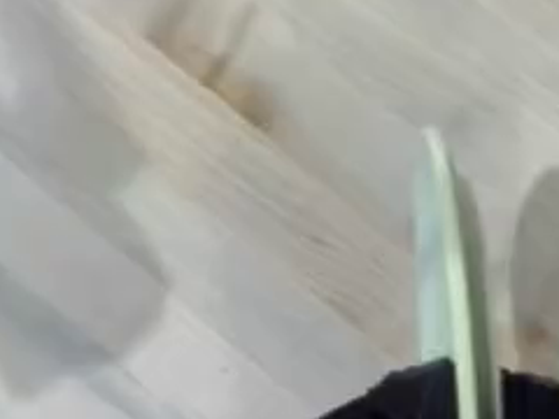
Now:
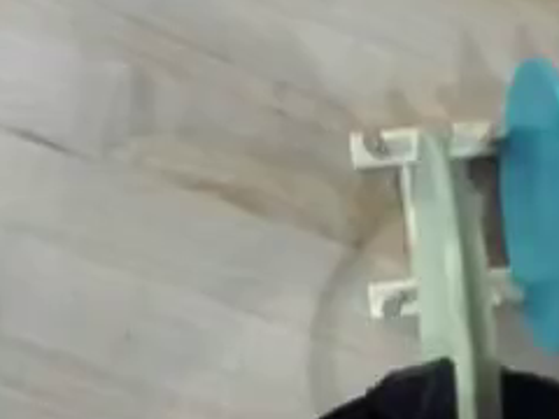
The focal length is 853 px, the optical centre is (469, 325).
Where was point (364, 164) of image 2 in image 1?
out of view
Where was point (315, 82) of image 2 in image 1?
out of view
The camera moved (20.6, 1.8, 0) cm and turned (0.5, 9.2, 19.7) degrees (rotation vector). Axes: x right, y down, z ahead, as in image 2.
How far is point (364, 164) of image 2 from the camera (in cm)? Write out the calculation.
Same point in image 1: out of view, so can't triangulate
Depth: about 38.1 cm
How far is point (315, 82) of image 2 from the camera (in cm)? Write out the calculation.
Same point in image 1: out of view, so can't triangulate
Depth: about 39.1 cm
